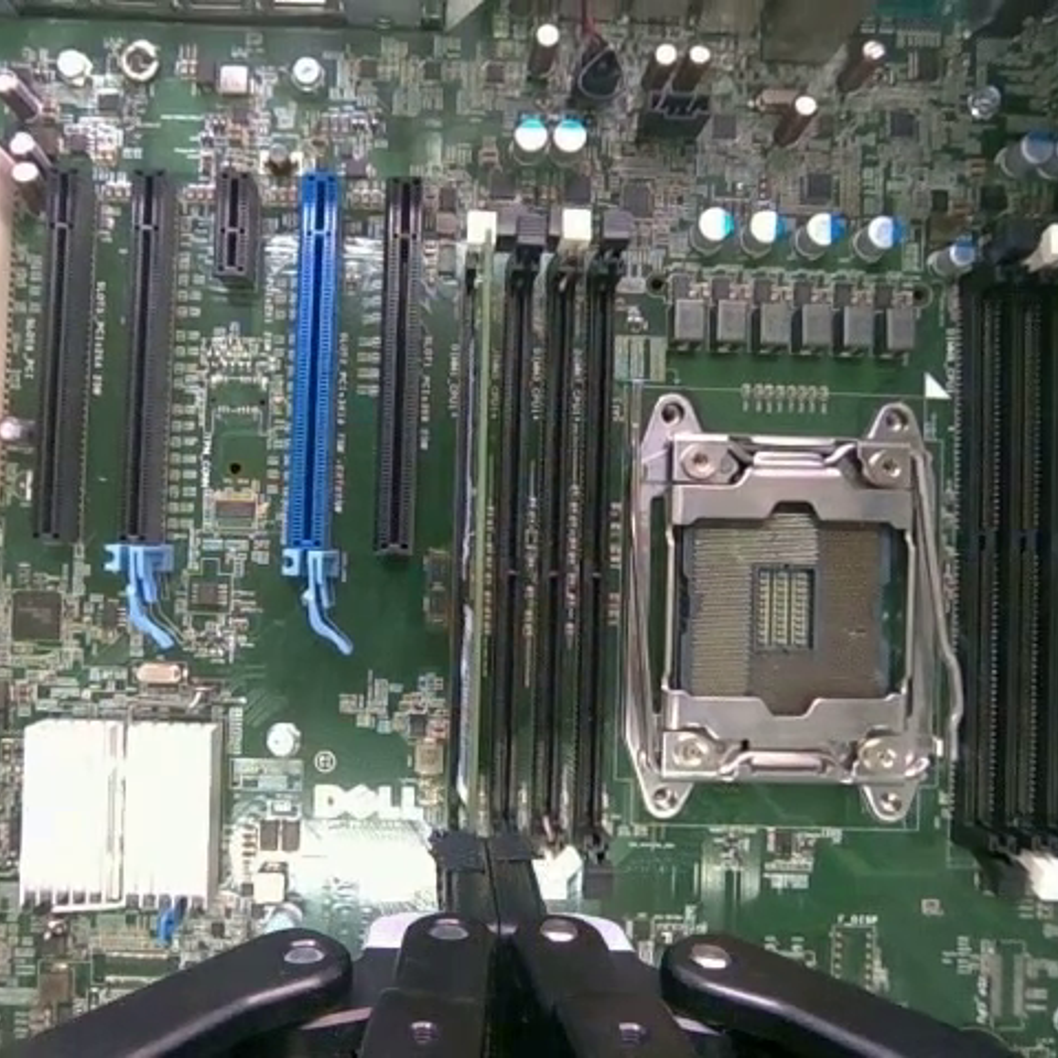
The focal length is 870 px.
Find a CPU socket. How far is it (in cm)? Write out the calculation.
Position in the image: (787, 649)
Edge pixels: (790, 781), (797, 438)
Span in the image = sqrt((797 - 790)**2 + (781 - 438)**2) = 343 px
Real span ~ 8.3 cm
Distance from the camera = focal length * real span / span in the image = 870 * 8.3 / 343 = 21.1 cm
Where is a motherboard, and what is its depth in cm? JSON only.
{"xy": [494, 417], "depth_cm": 21.3}
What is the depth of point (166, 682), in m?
0.211
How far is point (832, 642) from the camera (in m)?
0.211
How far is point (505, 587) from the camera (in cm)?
21.1
